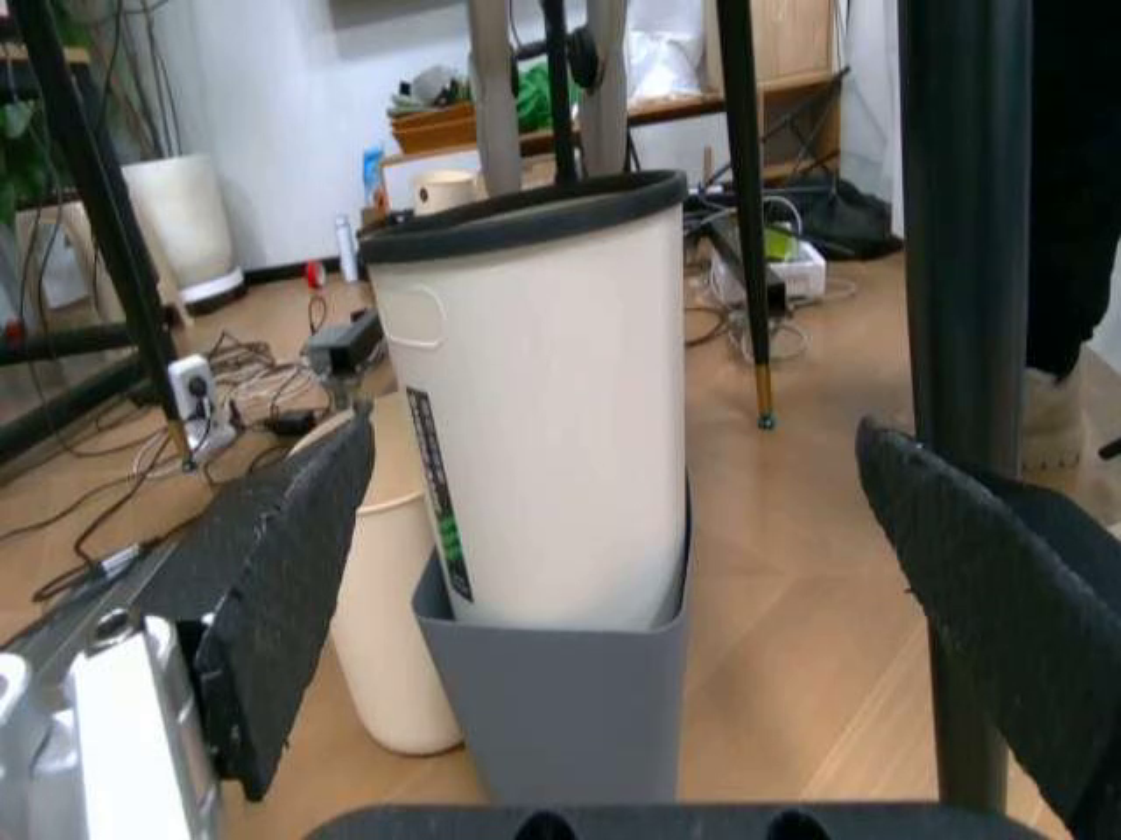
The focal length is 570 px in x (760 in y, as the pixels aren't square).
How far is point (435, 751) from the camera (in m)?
0.601
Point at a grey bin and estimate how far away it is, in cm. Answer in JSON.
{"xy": [561, 699], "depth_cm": 39.3}
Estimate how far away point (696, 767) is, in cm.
55.7
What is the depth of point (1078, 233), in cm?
71.0
